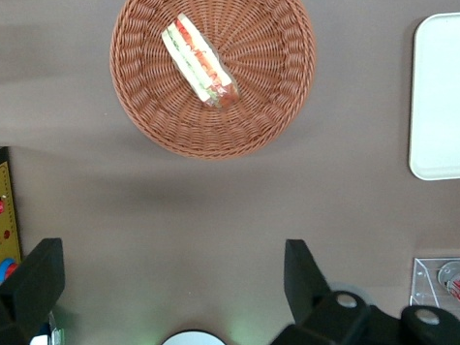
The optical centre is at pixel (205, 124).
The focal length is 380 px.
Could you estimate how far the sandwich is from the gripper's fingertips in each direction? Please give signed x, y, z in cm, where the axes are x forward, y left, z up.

[32.8, -0.7, 13.2]

